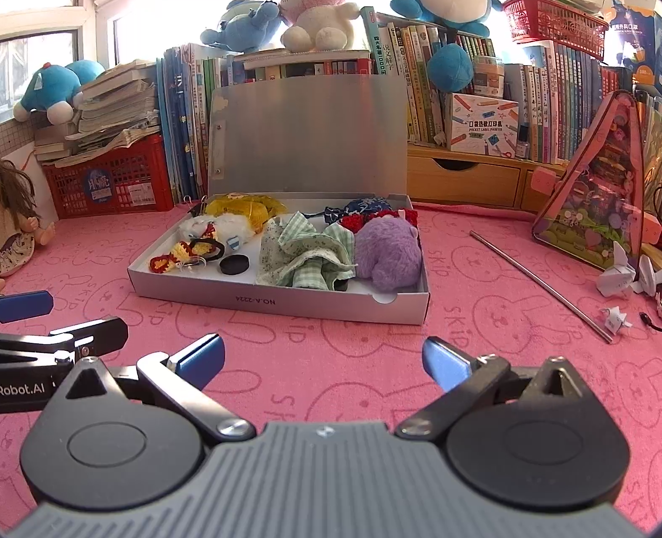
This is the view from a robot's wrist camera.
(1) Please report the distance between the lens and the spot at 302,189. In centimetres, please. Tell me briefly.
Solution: Around 47.5 cm.
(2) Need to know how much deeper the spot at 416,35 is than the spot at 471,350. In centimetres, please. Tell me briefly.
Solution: Something like 16.7 cm.
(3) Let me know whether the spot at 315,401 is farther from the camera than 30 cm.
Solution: Nope.
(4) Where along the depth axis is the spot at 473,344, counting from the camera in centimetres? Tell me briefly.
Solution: The camera is 23.9 cm from the spot at 473,344.
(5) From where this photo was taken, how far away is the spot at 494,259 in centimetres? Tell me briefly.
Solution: 34.8 cm or so.
